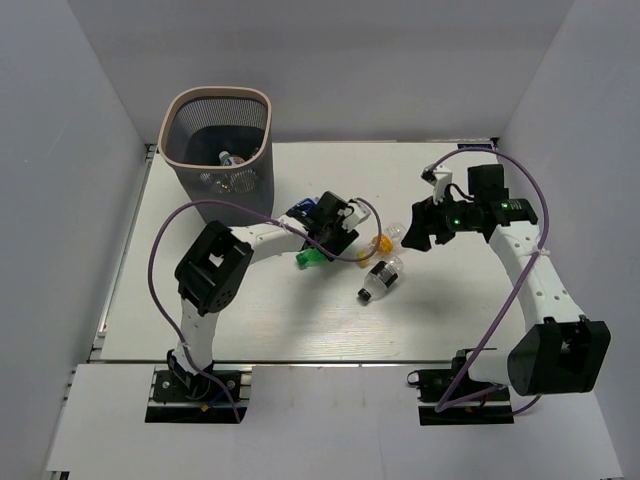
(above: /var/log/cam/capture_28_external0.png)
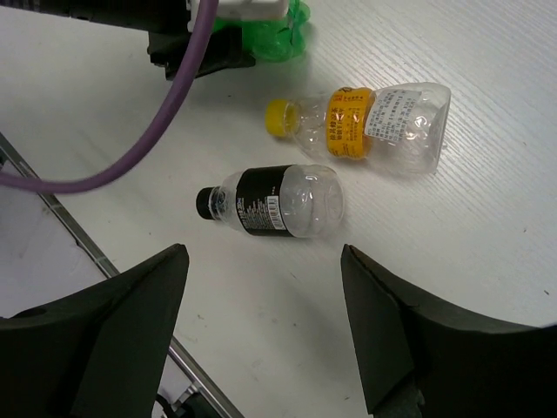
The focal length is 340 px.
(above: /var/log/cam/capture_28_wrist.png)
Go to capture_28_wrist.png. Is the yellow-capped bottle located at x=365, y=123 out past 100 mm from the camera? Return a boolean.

True

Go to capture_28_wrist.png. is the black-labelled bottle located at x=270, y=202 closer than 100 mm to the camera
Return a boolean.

False

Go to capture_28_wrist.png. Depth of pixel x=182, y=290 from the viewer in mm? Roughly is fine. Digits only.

137

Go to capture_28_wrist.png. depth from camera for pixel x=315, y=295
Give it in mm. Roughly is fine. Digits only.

330

